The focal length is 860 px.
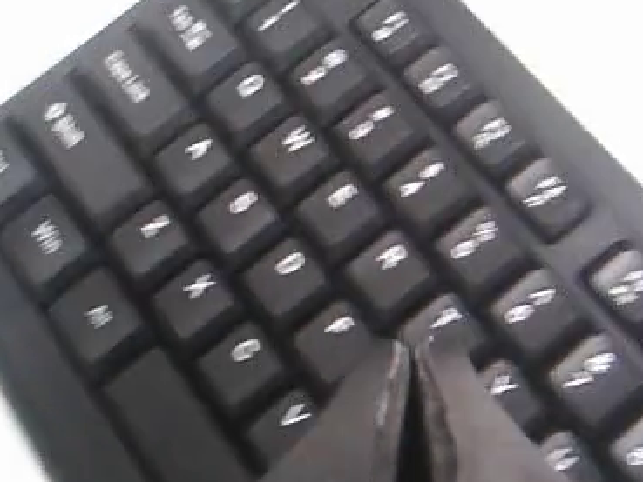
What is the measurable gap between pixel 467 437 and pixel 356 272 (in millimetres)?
105

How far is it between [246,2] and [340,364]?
9.4 centimetres

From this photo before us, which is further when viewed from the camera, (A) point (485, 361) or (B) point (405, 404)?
(A) point (485, 361)

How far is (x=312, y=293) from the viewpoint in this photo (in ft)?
0.629

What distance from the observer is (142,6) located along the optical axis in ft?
0.734

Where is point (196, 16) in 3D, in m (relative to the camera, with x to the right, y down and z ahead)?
(-0.031, -0.056, 0.216)

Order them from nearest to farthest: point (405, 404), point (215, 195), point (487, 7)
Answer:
point (405, 404) < point (215, 195) < point (487, 7)

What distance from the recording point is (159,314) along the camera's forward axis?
7.81 inches

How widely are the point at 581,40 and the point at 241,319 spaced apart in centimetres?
11.3

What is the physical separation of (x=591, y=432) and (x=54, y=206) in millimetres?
132

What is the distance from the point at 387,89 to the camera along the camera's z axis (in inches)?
7.99

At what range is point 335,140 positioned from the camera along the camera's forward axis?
201 mm

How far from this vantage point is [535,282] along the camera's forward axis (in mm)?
183

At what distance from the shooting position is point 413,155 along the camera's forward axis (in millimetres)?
197

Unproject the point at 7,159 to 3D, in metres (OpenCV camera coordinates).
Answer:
(-0.075, -0.020, 0.216)

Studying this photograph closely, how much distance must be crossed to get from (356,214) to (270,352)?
3.6cm

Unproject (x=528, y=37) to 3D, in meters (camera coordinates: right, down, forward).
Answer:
(0.055, -0.054, 0.221)

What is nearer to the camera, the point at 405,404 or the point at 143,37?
the point at 405,404

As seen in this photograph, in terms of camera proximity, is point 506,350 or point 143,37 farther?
point 143,37

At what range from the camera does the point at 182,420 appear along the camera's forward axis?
0.629 ft

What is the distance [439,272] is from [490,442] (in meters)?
0.105

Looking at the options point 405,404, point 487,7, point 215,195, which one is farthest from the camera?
point 487,7

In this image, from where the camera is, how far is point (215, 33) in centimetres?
21.3
